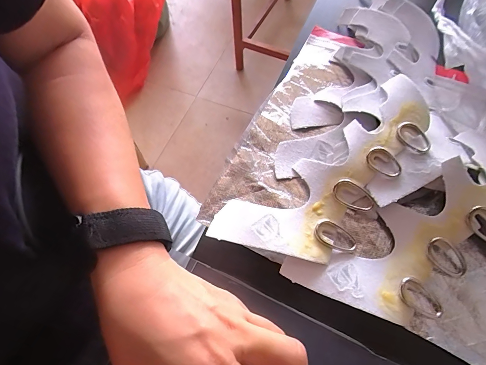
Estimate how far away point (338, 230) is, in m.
0.237
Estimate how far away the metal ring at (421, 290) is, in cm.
21.8
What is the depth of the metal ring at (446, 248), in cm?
23.0
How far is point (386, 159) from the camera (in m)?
0.245
